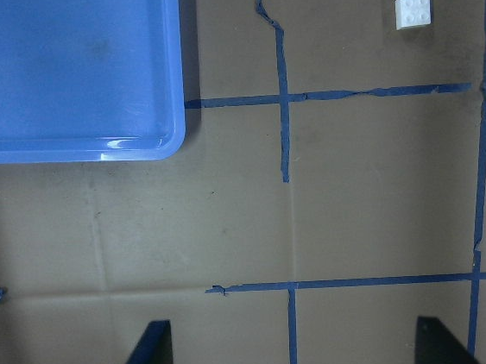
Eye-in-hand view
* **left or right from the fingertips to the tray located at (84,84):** Left.
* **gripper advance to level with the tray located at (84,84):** 33 centimeters.
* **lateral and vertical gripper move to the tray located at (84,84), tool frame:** Left 22 centimeters, up 15 centimeters.
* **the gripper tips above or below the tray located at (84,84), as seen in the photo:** Below.
